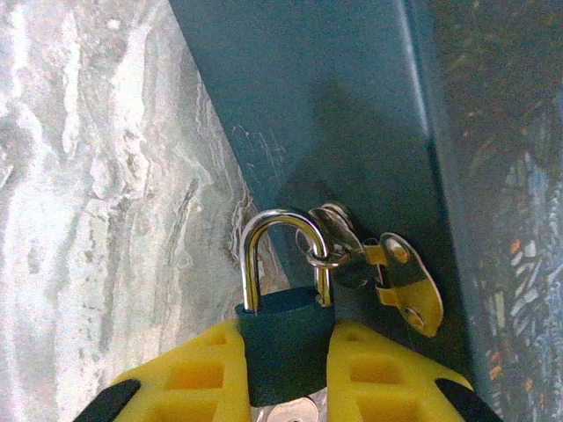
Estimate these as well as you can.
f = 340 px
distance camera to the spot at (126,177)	9.3 centimetres
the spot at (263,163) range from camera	9.2 centimetres
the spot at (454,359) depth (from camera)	6.6 centimetres
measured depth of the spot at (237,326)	8.1 centimetres
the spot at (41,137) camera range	8.2 centimetres
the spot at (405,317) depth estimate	7.1 centimetres
